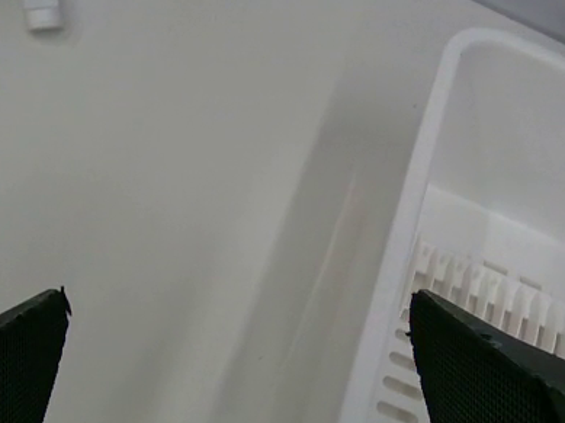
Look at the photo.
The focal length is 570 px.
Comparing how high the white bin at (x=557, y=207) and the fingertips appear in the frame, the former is higher.
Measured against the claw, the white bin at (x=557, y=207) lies right.
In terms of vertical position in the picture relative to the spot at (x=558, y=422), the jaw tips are further up.
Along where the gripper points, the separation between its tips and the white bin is 21.7 cm.
